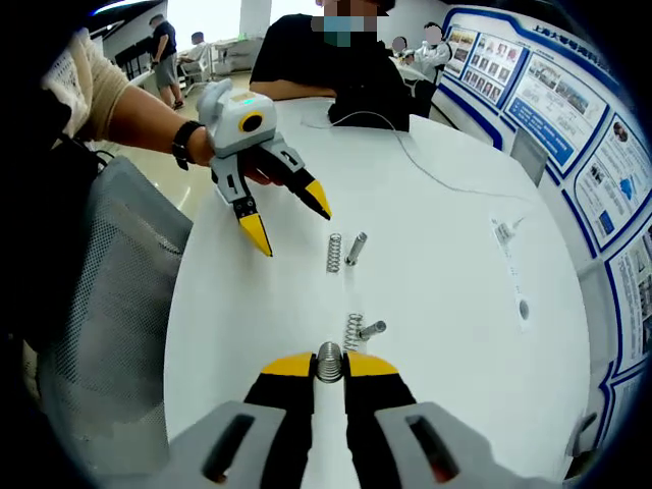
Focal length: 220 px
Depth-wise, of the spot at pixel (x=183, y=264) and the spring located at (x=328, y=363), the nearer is the spring located at (x=328, y=363).
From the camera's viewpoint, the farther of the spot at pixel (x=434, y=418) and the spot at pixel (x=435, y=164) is the spot at pixel (x=435, y=164).
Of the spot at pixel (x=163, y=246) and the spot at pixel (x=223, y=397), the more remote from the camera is the spot at pixel (x=163, y=246).
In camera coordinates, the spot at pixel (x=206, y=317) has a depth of 21.9 cm.
